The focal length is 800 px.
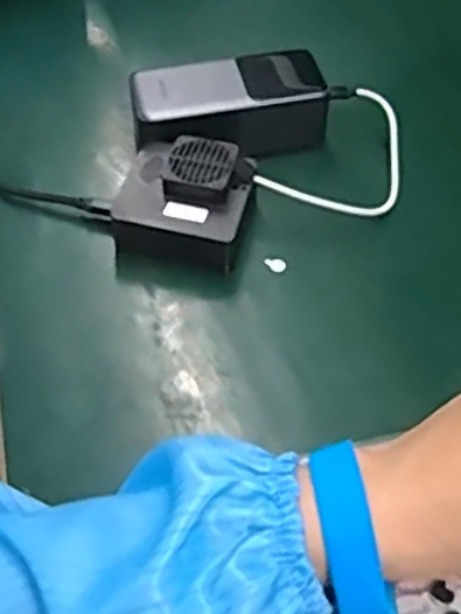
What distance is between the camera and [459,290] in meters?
0.48

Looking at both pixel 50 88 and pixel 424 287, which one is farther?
pixel 50 88

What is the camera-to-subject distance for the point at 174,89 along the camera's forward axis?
0.51 meters

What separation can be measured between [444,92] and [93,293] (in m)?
0.30

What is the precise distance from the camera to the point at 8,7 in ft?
2.11

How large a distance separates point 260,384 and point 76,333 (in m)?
0.11

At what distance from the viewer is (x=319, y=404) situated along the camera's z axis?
1.446 ft

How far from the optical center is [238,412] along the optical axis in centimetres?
43.9

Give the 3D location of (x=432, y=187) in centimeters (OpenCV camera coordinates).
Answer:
(13.3, -8.0, 52.7)

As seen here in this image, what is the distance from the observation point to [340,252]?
0.50 metres

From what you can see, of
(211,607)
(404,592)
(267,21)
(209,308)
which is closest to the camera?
(211,607)

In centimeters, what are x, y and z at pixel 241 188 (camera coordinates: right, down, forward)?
(0.6, -7.4, 48.7)

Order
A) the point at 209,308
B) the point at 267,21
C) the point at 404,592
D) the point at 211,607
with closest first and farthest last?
1. the point at 211,607
2. the point at 404,592
3. the point at 209,308
4. the point at 267,21

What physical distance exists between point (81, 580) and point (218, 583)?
0.165 ft

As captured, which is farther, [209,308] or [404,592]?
[209,308]

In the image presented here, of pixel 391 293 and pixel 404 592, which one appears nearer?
pixel 404 592

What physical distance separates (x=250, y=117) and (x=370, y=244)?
113 millimetres

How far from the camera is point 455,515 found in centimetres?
30.8

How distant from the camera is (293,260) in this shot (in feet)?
1.64

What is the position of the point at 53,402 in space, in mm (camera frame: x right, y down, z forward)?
(-95, 50, 435)

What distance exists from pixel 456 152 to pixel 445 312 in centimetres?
13.9

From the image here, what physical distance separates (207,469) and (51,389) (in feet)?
0.48

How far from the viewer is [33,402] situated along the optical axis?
1.420ft
